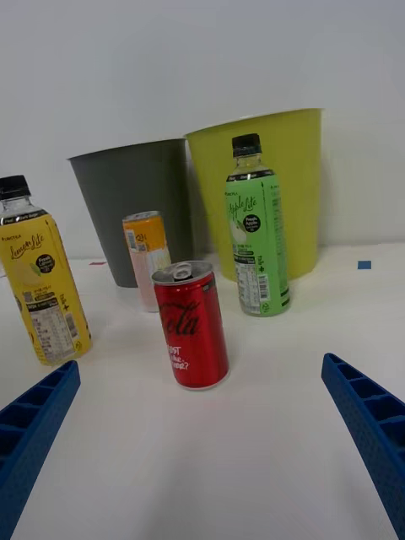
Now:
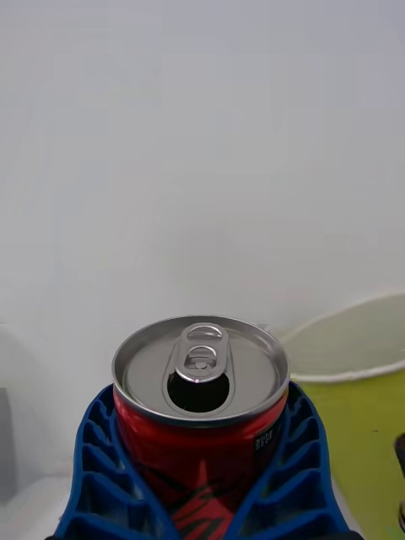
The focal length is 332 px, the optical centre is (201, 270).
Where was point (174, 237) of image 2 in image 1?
[130, 40]
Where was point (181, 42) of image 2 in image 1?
out of view
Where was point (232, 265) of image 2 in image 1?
[174, 75]
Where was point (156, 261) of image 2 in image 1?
[112, 61]
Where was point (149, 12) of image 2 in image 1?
out of view
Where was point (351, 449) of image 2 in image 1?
[217, 175]
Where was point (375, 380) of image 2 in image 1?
[237, 121]
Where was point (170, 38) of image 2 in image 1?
out of view
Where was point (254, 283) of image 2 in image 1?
[187, 93]
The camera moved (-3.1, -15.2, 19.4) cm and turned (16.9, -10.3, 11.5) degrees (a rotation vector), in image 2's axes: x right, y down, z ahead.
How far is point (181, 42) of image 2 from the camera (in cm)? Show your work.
Same point in image 1: out of view, so can't triangulate
Depth by eye ~ 43.3 cm
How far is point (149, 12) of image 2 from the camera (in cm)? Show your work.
Same point in image 1: out of view, so can't triangulate
Depth by eye ~ 44.1 cm
